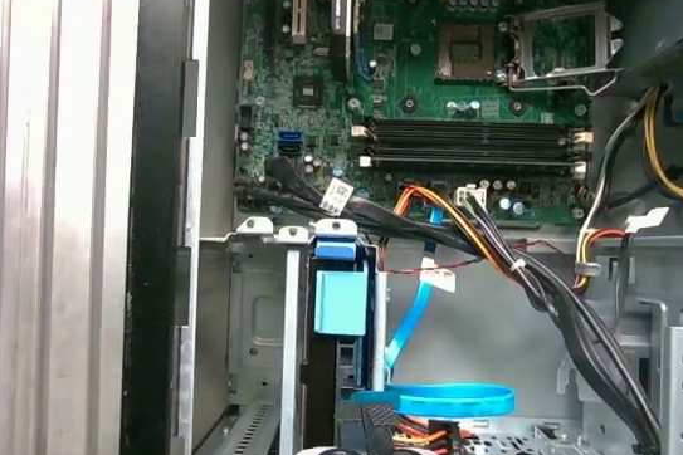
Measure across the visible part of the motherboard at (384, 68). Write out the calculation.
True size ≈ 24.7 cm
Endpoints: (242, 62), (611, 79)
Size in the image = √((611 - 242)² + (79 - 62)²) = 369 px
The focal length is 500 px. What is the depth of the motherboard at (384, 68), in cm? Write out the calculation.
Depth = focal length × true size / size in the image = 500 × 24.7 / 369 = 33.5 cm
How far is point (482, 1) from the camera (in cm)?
34.1
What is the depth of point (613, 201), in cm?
34.9
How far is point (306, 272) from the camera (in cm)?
21.7
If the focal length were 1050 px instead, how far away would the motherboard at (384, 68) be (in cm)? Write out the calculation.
Depth = focal length × true size / size in the image = 1050 × 24.7 / 369 = 70.3 cm
